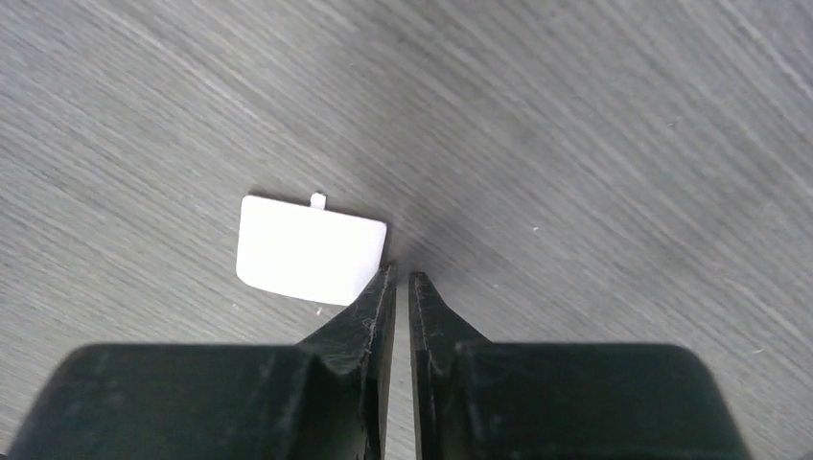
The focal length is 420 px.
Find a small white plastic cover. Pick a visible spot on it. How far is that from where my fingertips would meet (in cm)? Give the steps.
Where the fingertips would meet: at (400, 278), depth ≈ 14.9 cm
Small white plastic cover: at (309, 248), depth ≈ 14.6 cm
Ahead = object depth - fingertip depth = 14.6 - 14.9 = -0.3 cm
Right of the fingertips ≈ -3.2 cm
Down from the fingertips ≈ -1.1 cm
Distance = √(ahead² + right² + down²) = √((-0.3)² + (-3.2)² + (-1.1)²) = 3.4 cm
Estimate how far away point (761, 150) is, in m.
0.127
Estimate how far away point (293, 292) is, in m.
0.154
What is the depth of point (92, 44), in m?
0.121
